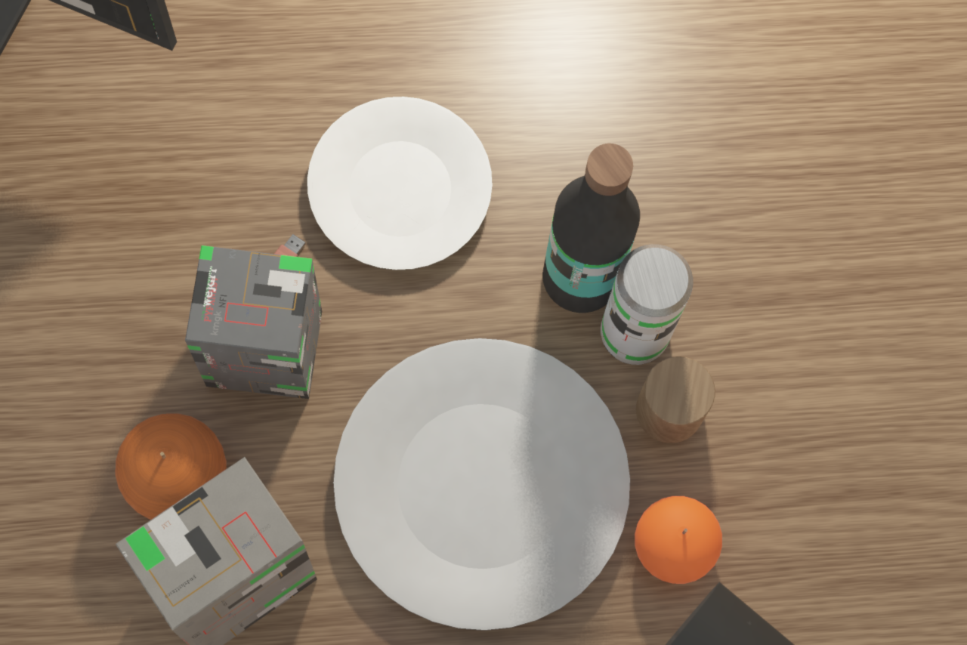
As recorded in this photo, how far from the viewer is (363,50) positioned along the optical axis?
1447mm

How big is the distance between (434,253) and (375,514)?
0.205 meters

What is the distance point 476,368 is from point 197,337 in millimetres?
225

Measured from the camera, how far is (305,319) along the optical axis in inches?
49.94

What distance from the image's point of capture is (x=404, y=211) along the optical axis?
1.405 meters

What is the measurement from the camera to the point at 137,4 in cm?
124.7

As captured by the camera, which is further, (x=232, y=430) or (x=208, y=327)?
(x=232, y=430)

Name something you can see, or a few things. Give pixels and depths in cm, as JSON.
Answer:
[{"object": "box", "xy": [219, 558], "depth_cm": 116.2}, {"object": "bottle", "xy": [591, 232], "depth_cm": 123.9}]

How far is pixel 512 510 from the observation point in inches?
52.77

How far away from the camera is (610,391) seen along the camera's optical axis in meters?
1.373

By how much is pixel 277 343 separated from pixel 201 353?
6.3 centimetres

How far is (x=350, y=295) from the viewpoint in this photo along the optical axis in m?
1.388

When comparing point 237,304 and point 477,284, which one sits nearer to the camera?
point 237,304

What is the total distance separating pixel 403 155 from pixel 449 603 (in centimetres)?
35.3

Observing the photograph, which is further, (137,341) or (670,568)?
(137,341)

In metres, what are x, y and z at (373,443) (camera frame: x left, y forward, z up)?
(0.081, 1.343, -0.090)

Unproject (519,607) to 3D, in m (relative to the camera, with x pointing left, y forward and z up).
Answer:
(-0.026, 1.307, -0.205)

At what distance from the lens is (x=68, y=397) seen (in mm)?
1359
